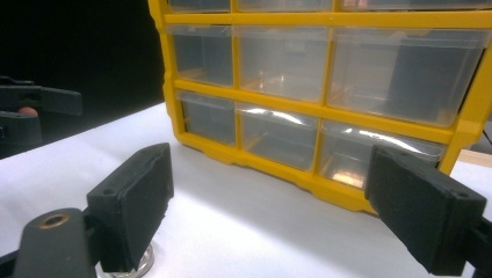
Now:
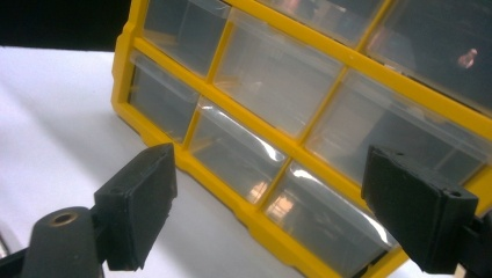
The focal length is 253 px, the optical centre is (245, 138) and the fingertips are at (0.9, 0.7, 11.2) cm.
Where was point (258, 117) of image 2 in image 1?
[284, 98]
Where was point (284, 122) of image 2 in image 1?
[306, 94]
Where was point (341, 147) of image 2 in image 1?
[371, 96]
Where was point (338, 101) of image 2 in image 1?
[345, 59]
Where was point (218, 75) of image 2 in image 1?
[242, 80]
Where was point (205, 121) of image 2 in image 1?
[246, 119]
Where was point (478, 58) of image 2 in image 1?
out of view
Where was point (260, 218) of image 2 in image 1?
[318, 180]
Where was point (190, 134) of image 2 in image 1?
[239, 136]
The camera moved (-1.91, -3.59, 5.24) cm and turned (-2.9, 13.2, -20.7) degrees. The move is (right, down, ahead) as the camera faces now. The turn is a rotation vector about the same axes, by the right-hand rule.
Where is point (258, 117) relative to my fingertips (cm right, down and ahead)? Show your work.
In image 1: (284, 98)
Lens distortion: small
Corrected for the turn = (284, 98) rotated by (2.9, -13.2, 20.7) degrees = (241, 92)
Shift in y = 92 − 117 = -25 px
Pixels from centre = 92 − 138 = -46 px
Depth = (focal length × move down − pixels from centre × move ahead) ÷ shift = (253 × (-3.59) − (-46) × 5.24) ÷ (-25) = (-908.27 − (-241.04)) ÷ (-25) = -667.23 ÷ (-25) = 26.7 cm
Right of the camera = (x − centre x) × depth ÷ focal length = (258 − 245) × 26.7 ÷ 253 = 1.4 cm
Down from the camera = (y − centre y) × depth ÷ focal length = (117 − 138) × 26.7 ÷ 253 = -2.2 cm
From the fingertips = (right, down, depth) − fingertips = (1.4, -2.2, 26.7) − (0.9, 0.7, 11.2) = (0.5, -2.9, 15.5) cm
Between the fingers? no
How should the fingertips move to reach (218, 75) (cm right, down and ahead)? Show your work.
In image 1: (242, 80)
Lens distortion: small
Corrected for the turn = (242, 80) rotated by (2.9, -13.2, 20.7) degrees = (207, 57)
Shift in y = 57 − 75 = -18 px
Pixels from centre = 57 − 138 = -81 px
Depth = (focal length × move down − pixels from centre × move ahead) ÷ shift = (253 × (-3.59) − (-81) × 5.24) ÷ (-18) = (-908.27 − (-424.44)) ÷ (-18) = -483.83 ÷ (-18) = 26.9 cm
Right of the camera = (x − centre x) × depth ÷ focal length = (218 − 245) × 26.9 ÷ 253 = -2.9 cm
Down from the camera = (y − centre y) × depth ÷ focal length = (75 − 138) × 26.9 ÷ 253 = -6.7 cm
From the fingertips = (right, down, depth) − fingertips = (-2.9, -6.7, 26.9) − (0.9, 0.7, 11.2) = (-3.8, -7.4, 15.7) cm
Between the fingers? no
